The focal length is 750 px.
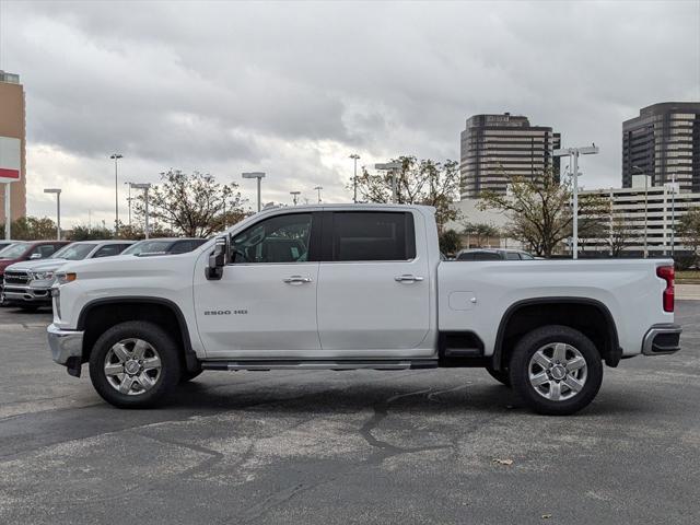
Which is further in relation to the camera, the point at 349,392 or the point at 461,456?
the point at 349,392

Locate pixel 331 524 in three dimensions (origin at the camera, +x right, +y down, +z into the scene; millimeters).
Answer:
(-104, 1507, 4340)

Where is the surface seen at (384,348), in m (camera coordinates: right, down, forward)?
(0.33, 0.82, 7.17)

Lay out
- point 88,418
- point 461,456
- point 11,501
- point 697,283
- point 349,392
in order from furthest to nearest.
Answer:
1. point 697,283
2. point 349,392
3. point 88,418
4. point 461,456
5. point 11,501

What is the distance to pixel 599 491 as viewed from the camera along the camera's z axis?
4.93 m

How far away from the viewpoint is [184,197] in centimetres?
4762

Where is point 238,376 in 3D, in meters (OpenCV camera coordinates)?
(-1.39, 1.43, 9.47)

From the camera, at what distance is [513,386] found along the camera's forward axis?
282 inches

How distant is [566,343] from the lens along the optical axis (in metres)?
7.14

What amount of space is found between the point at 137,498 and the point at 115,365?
2787 mm

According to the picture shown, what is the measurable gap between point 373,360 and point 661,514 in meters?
3.17

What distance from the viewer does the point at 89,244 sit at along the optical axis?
19.7m

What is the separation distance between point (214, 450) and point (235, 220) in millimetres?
43068

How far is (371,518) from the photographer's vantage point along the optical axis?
14.5ft

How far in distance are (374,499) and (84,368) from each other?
21.0ft

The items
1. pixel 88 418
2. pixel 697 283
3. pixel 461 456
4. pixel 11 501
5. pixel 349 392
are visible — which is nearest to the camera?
pixel 11 501

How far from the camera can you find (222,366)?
7.25m

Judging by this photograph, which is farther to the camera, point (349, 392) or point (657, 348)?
point (349, 392)

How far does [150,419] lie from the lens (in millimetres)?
6980

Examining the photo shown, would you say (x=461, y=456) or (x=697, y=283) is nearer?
(x=461, y=456)

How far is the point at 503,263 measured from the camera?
7.11m

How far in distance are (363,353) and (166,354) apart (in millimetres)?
1897

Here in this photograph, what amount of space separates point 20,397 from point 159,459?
3.15 m
